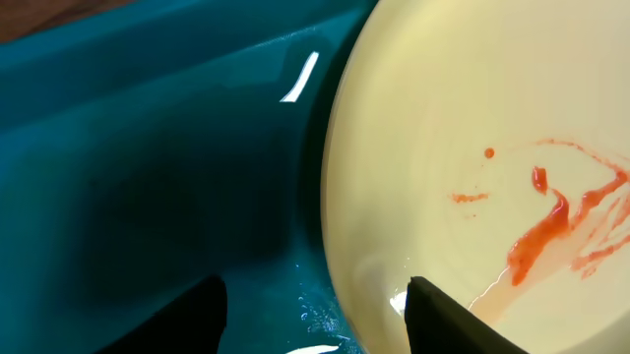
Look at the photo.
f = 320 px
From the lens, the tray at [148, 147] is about four inches away.
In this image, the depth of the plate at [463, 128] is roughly four inches.
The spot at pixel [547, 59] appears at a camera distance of five inches.
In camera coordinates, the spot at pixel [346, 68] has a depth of four inches.
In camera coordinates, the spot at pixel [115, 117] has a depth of four inches.
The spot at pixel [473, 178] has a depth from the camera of five inches.
